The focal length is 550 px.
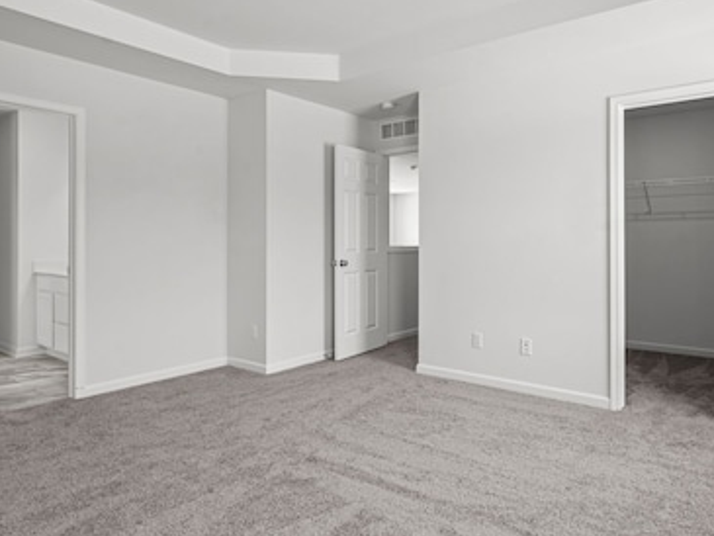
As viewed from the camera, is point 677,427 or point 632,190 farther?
point 632,190

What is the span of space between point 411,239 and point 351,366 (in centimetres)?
585

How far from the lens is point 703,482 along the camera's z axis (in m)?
2.46

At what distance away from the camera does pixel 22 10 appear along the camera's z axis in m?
3.22

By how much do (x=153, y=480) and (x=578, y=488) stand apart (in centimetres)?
196

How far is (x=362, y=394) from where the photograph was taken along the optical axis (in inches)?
160

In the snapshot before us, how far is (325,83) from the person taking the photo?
4.44 meters

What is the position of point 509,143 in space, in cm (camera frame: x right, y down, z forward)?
(114, -92, 398)

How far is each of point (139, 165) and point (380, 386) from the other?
2549 mm

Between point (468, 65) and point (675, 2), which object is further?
point (468, 65)

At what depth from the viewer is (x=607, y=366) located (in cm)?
357

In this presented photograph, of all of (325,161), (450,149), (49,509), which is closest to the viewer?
(49,509)

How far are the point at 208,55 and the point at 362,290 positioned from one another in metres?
2.53

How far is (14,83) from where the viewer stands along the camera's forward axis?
379 cm

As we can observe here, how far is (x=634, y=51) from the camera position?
333 centimetres

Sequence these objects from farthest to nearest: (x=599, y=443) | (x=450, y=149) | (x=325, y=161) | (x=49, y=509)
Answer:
(x=325, y=161)
(x=450, y=149)
(x=599, y=443)
(x=49, y=509)

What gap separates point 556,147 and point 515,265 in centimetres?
89

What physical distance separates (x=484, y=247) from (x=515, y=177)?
582 millimetres

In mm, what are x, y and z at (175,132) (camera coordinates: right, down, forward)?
(-1477, -1133, 4703)

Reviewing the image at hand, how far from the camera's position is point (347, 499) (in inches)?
95.8

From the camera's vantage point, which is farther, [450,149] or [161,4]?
[450,149]

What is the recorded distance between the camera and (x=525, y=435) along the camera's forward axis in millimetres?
3135

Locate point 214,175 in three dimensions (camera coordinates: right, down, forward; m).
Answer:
(-1.23, -0.83, 4.99)
